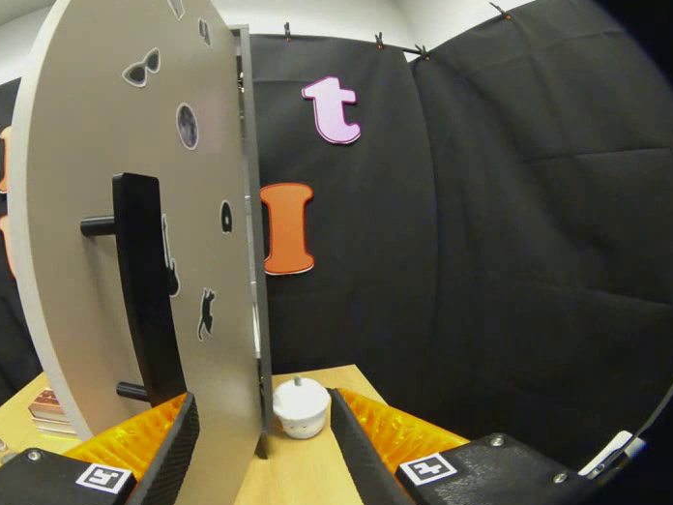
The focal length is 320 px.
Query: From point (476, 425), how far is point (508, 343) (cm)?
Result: About 36.0cm
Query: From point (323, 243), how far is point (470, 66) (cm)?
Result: About 92.3cm
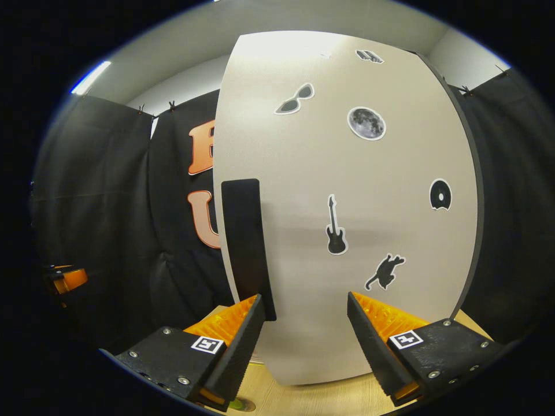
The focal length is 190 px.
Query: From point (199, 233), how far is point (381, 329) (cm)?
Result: About 87.9cm
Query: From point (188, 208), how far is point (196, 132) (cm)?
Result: About 45.3cm
